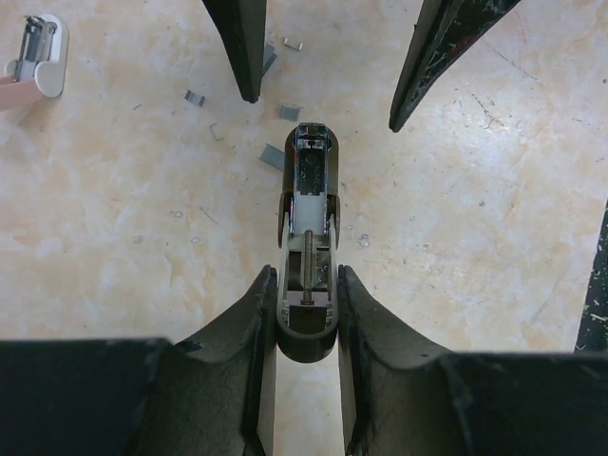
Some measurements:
Estimate the camera's range to the spot at pixel 188,110. [meters] Reply in plain English.
The spot at pixel 188,110 has a depth from the camera of 0.289m.
Estimate how far the spot at pixel 432,281 lies from the spot at pixel 188,110 in the physical scene. [meters] Reply in plain English.
From the spot at pixel 188,110 to the spot at pixel 432,281 it is 0.228m.
Guess how far the spot at pixel 446,139 is from the lens. [meters] Reply in plain English.
Looking through the camera, the spot at pixel 446,139 is about 0.272m away.
Find the depth of the spot at pixel 432,281. [meters] Reply in plain English.
Measured from the camera, the spot at pixel 432,281 is 0.274m away.
The spot at pixel 226,122 — depth? [meters] Reply in plain English.
The distance from the camera to the spot at pixel 226,122 is 0.286m.
What is the true 3D distance from the spot at pixel 446,139 to the spot at pixel 35,119? [meters] Reply in plain English.
From the spot at pixel 446,139 to the spot at pixel 35,119 it is 0.327m.
How far does the spot at pixel 220,309 lie from the point of view of this shot? [meters] Reply in plain English.
The photo places the spot at pixel 220,309 at a depth of 0.287m.
